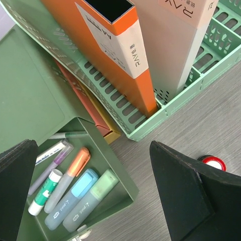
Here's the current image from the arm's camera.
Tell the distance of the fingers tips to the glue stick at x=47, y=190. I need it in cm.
20.1 cm in a straight line.
